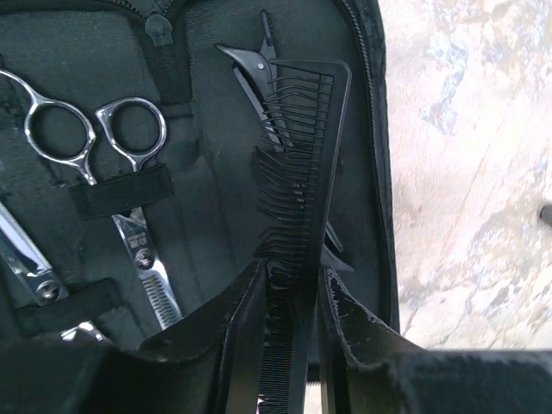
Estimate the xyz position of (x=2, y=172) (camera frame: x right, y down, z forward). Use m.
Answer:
(-0.113, -0.014, 0.164)

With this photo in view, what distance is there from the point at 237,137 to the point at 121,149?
0.051 metres

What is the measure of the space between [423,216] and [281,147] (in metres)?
0.132

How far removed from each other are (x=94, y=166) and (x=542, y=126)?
11.79 inches

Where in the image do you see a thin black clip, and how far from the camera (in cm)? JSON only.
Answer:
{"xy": [245, 63], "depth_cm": 15.5}

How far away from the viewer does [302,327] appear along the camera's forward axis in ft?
0.494

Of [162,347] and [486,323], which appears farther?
[486,323]

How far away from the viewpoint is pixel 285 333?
0.499 feet

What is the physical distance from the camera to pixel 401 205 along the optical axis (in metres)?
0.239

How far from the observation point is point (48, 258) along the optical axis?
0.580 ft

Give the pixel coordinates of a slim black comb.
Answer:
[306,172]

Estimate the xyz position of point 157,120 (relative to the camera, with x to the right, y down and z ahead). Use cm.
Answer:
(-5.3, -3.9, 17.4)

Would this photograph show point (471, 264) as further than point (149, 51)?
Yes

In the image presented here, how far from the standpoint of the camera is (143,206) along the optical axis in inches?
7.22

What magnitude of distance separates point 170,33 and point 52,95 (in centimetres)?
5.5

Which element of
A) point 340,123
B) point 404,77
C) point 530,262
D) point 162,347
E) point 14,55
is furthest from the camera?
point 530,262

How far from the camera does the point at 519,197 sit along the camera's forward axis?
272 mm

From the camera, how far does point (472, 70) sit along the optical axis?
231mm

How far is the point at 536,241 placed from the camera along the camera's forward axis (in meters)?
0.290
